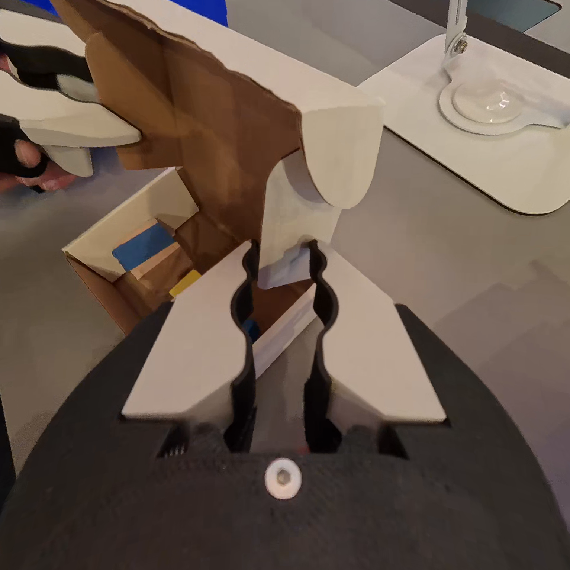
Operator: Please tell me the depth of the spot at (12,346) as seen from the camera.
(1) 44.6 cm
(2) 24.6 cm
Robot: 2
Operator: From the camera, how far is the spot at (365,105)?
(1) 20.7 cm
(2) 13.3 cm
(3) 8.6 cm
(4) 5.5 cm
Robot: 3
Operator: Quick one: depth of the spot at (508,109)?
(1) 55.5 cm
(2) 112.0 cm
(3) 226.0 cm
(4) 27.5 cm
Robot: 4
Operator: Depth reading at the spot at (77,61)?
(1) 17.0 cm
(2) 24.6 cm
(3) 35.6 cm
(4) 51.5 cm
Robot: 1
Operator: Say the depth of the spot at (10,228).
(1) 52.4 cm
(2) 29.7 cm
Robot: 2
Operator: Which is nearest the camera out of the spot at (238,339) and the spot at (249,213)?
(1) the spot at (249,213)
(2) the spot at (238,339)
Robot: 2
